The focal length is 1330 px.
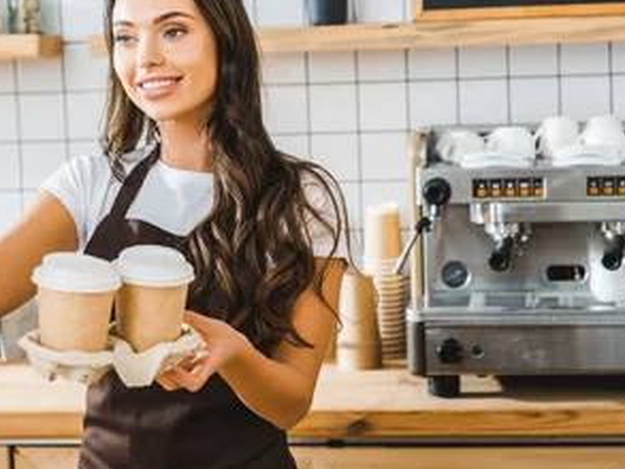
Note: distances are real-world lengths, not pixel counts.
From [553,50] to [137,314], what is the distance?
1.72 m

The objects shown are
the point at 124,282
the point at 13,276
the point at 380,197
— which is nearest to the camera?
the point at 124,282

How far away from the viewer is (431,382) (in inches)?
97.4

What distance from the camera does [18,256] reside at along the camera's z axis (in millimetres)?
1871

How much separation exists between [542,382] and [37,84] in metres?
1.32

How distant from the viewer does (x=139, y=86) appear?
1.78 meters

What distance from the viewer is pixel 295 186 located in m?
1.83

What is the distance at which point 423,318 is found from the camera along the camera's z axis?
2.40m

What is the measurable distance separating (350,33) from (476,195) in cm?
51

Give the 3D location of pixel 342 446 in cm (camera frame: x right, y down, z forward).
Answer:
(5, 38, 243)

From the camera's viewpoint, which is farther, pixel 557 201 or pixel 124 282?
pixel 557 201

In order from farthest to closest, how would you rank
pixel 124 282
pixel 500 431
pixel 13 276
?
pixel 500 431
pixel 13 276
pixel 124 282

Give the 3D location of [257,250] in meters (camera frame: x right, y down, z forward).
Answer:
(-0.08, 0.02, 1.81)

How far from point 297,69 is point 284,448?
1209mm

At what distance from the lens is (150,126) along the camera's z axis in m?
2.00

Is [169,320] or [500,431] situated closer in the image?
[169,320]

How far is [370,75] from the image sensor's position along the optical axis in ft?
9.66

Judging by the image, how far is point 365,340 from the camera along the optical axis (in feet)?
8.75

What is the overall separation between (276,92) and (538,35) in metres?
0.60

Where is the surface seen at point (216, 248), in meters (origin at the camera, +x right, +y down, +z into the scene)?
(-0.13, 0.02, 1.81)

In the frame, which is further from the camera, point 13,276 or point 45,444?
point 45,444

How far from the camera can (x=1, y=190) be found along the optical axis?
3055 millimetres

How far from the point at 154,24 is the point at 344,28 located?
3.42 feet
